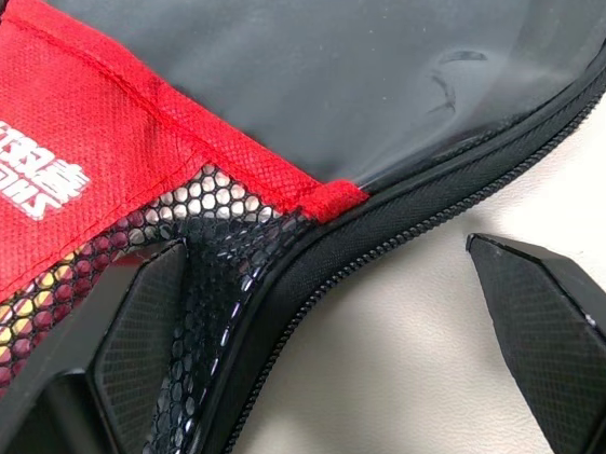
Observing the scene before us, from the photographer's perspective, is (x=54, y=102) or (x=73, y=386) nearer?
(x=73, y=386)

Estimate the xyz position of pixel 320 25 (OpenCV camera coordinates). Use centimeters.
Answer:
(0.5, -5.7, 11.7)

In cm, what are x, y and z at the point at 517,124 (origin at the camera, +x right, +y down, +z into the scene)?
(4.8, -2.3, 9.7)

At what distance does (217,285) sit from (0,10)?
0.431 ft

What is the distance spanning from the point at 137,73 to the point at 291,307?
0.077 meters

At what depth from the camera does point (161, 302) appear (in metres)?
0.082

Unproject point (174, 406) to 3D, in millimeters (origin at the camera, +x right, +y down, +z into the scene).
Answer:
(-27, 38, 88)

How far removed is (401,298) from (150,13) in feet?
0.354

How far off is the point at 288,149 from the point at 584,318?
6.8cm

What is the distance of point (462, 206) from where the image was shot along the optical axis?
0.327ft

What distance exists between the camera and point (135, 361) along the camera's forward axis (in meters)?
0.069

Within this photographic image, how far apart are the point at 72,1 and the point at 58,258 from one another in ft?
0.301

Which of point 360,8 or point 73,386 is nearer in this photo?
point 73,386

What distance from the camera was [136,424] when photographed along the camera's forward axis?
7.0 centimetres

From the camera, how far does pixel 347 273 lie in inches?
3.85

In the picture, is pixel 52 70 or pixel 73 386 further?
pixel 52 70

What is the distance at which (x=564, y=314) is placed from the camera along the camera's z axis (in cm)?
7.2

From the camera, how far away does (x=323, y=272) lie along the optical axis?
0.313 feet

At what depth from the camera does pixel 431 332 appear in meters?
0.110

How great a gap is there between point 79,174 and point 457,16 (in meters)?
0.108

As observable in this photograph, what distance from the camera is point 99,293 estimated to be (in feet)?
0.225
